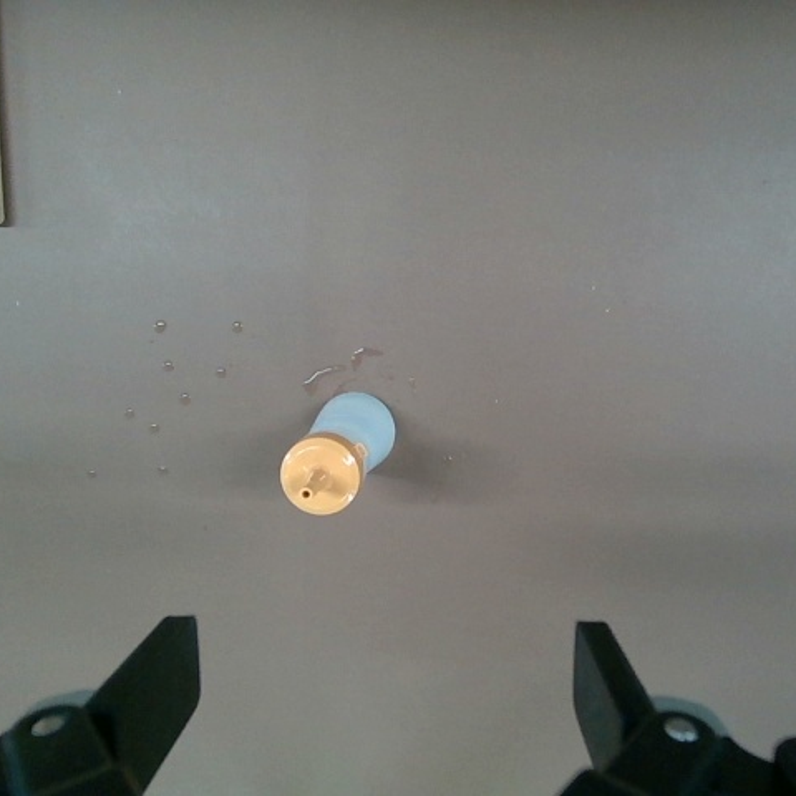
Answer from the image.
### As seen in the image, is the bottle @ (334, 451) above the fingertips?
Yes.

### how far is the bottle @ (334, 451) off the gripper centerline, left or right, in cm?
Left 5.2 centimetres.

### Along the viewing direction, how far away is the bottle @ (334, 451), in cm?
42.1 centimetres.

